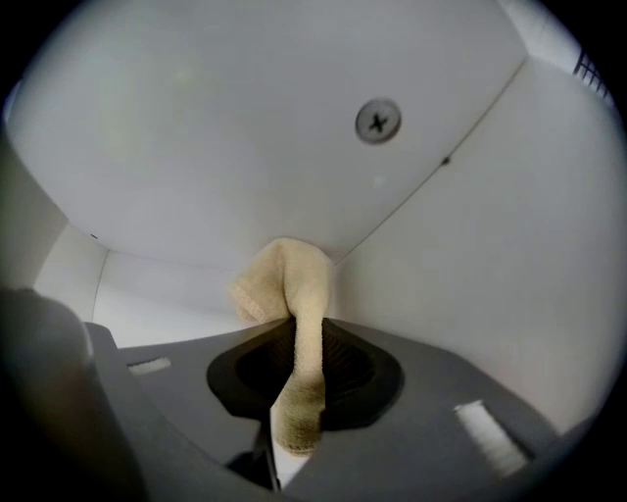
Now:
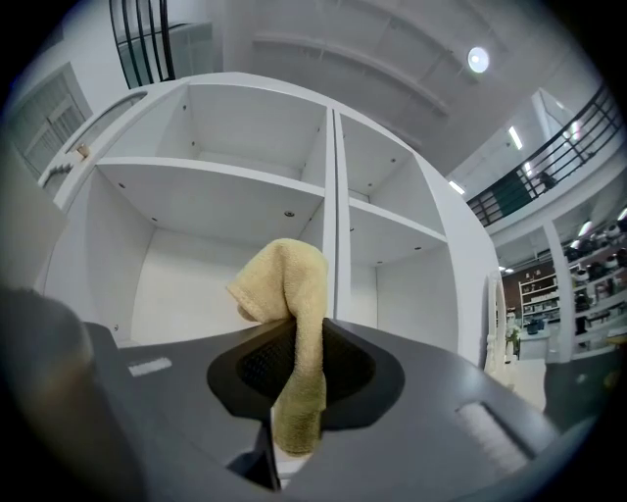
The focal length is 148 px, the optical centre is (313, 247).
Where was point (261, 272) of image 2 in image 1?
moved
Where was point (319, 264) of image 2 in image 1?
moved
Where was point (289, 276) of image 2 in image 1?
moved
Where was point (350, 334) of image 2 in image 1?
on the gripper
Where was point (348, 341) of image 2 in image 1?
on the gripper
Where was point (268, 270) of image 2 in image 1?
moved
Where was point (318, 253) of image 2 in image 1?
moved
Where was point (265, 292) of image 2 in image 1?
moved
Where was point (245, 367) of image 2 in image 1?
on the gripper
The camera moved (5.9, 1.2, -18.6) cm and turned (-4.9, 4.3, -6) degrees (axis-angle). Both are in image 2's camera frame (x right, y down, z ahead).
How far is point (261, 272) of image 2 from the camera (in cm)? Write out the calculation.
Match in image 1: it moved, so can't triangulate
Depth ≈ 10.6 cm
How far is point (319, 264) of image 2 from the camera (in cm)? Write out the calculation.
Match in image 1: it moved, so can't triangulate
Depth ≈ 11.5 cm
